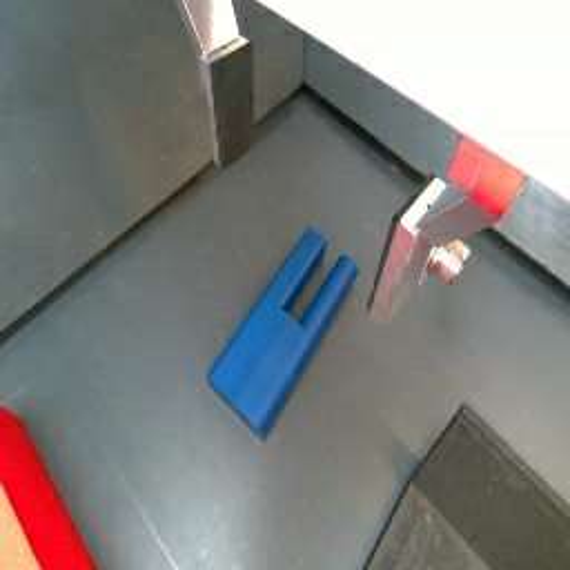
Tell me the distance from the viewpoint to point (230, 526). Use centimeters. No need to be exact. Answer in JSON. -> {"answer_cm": 17}
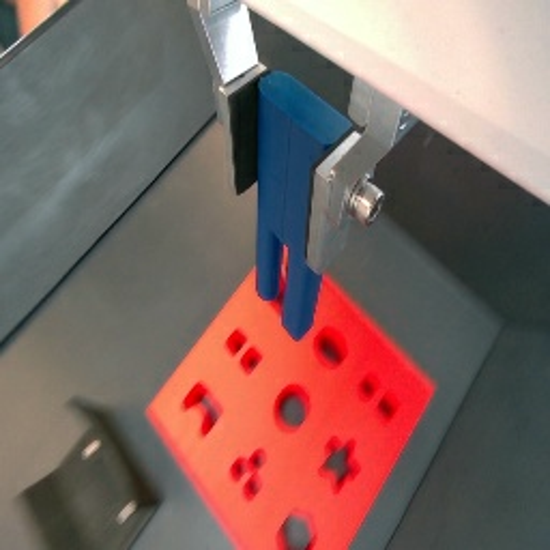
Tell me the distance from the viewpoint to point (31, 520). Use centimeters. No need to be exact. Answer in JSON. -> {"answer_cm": 37}
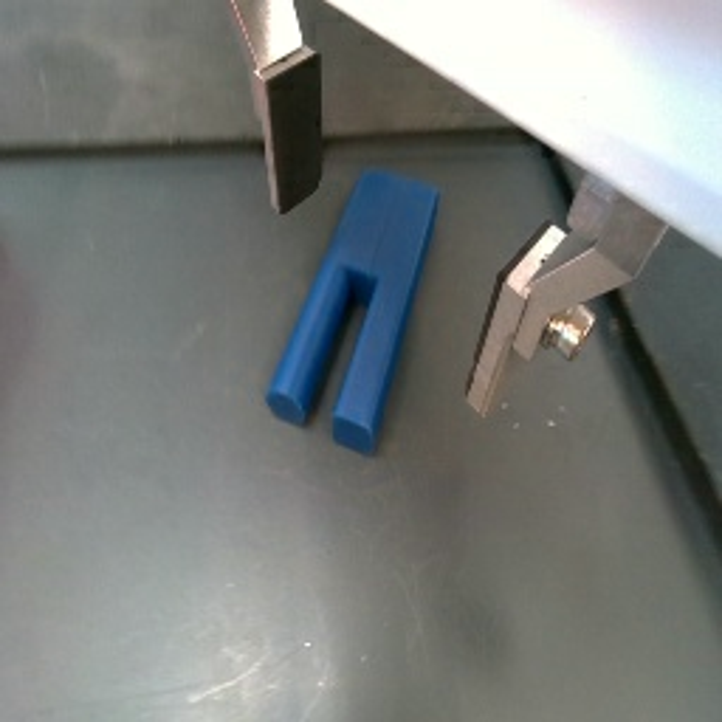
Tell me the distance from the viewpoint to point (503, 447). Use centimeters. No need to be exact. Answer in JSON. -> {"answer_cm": 16}
